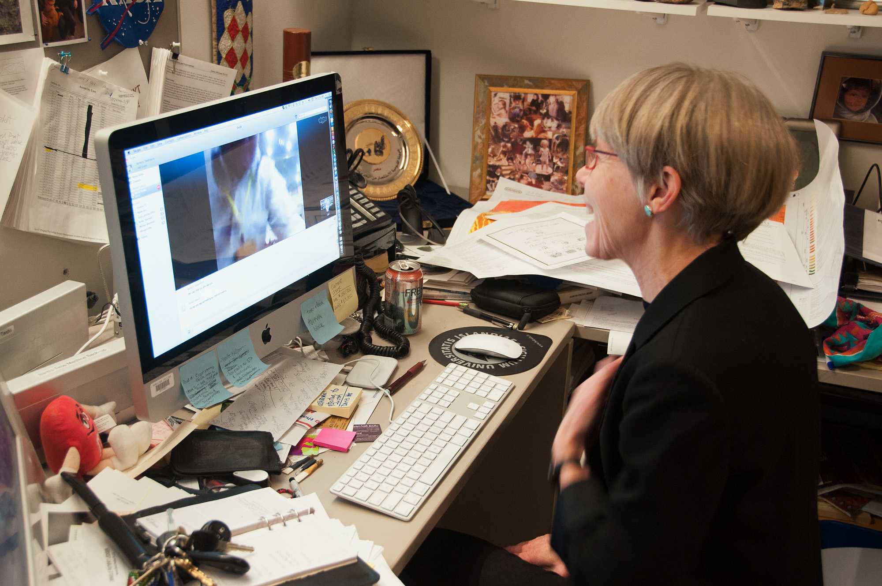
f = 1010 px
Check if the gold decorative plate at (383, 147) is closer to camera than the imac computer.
no
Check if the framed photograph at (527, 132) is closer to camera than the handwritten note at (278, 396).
no
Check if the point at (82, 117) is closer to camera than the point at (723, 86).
no
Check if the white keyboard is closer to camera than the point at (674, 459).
no
